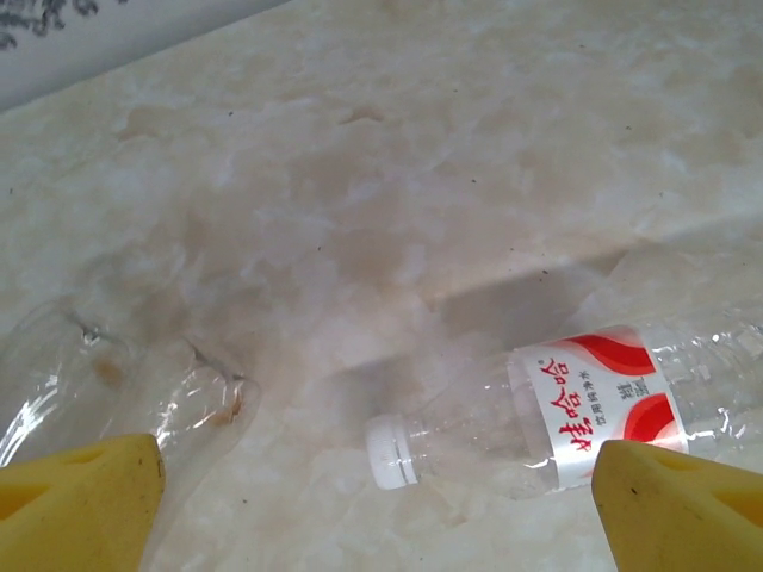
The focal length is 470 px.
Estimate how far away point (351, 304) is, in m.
0.267
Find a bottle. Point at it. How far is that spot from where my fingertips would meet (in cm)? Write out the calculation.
Where the fingertips would meet: pixel (377, 461), depth: about 9.4 cm
Bottle: pixel (520, 428), depth: about 18.5 cm
Forward = object depth - fingertip depth = 18.5 - 9.4 = 9.1 cm
Right of the fingertips: about 5.7 cm
Down from the fingertips: about 2.1 cm
Total distance = sqrt(forward^2 + right^2 + down^2) = sqrt(9.1^2 + 5.7^2 + 2.1^2) = 10.9 cm
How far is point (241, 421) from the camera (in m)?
0.258
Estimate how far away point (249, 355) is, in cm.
26.8
